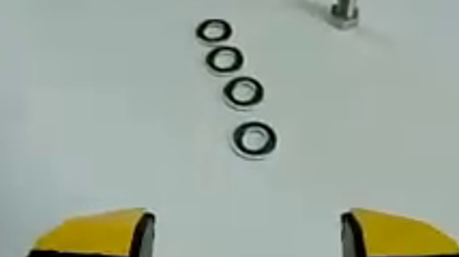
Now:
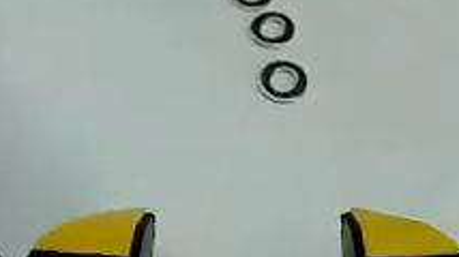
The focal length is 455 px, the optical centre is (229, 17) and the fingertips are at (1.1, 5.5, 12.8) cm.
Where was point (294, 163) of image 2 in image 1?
[267, 213]
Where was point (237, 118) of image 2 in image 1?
[209, 174]
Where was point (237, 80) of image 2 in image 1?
[209, 139]
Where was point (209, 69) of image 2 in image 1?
[184, 130]
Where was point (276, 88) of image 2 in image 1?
[247, 146]
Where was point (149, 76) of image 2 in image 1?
[128, 137]
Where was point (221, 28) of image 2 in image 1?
[195, 92]
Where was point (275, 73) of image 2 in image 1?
[247, 133]
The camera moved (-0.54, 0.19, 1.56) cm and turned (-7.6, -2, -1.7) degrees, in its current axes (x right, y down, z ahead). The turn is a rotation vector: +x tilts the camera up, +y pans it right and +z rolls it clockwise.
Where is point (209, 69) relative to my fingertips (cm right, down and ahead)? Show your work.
Match in image 1: (184, 130)
Lens distortion: small
Corrected for the turn = (184, 130) rotated by (7.6, 2, 1.7) degrees = (199, 66)
Disparity in x = 199 - 209 = -10 px
Pixels from centre = 199 - 229 = -30 px
Depth = (focal length · move right - pixels from centre · move ahead) / disparity = (455 · (-0.54) - (-30) · 1.56) / (-10) = (-245.7 - (-46.8)) / (-10) = -198.9 / (-10) = 19.9 cm
Right of the camera = (x - centre x) · depth / focal length = (209 - 229) · 19.9 / 455 = -0.9 cm
Down from the camera = (y - centre y) · depth / focal length = (69 - 17) · 19.9 / 455 = 2.3 cm
Offset = (right, down, depth) - fingertips = (-0.9, 2.3, 19.9) - (1.1, 5.5, 12.8) = (-2.0, -3.2, 7.1) cm
Would the fingertips close on that exact spot? no
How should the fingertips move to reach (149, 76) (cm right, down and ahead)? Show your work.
Match in image 1: (128, 137)
Lens distortion: small
Corrected for the turn = (128, 137) rotated by (7.6, 2, 1.7) degrees = (144, 71)
Disparity in x = 144 - 149 = -5 px, too small to triangulate
Estimated depth ≈ 19.2 cm
Right of the camera = (x - centre x) · depth / focal length = (149 - 229) · 19.2 / 455 = -3.4 cm
Down from the camera = (y - centre y) · depth / focal length = (76 - 17) · 19.2 / 455 = 2.5 cm
Offset = (right, down, depth) - fingertips = (-3.4, 2.5, 19.2) - (1.1, 5.5, 12.8) = (-4.5, -3.0, 6.4) cm
Would the fingertips close on that exact spot? no
